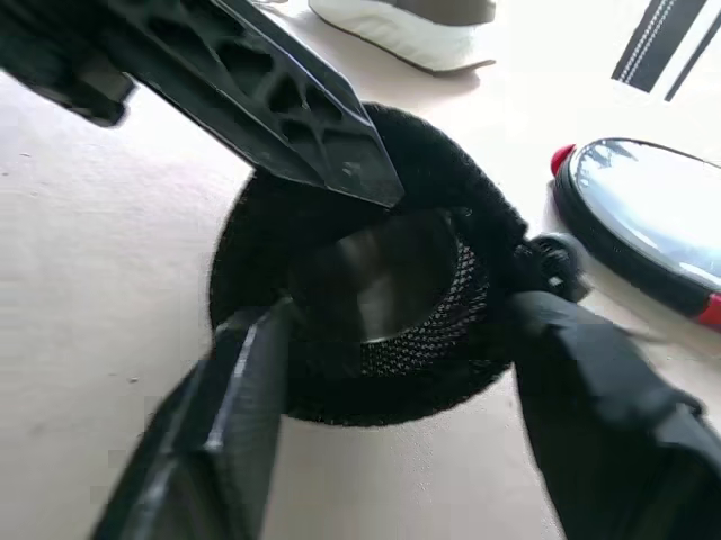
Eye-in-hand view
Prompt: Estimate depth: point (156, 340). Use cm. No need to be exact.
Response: 15 centimetres.

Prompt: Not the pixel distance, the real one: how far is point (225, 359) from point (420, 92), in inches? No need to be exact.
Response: 12 inches.

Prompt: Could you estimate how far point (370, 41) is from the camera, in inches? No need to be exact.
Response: 15 inches.

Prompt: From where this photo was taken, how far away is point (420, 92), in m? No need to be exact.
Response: 0.34 metres.

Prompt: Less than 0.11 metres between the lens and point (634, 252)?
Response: No.

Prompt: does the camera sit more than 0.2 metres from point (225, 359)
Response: No.

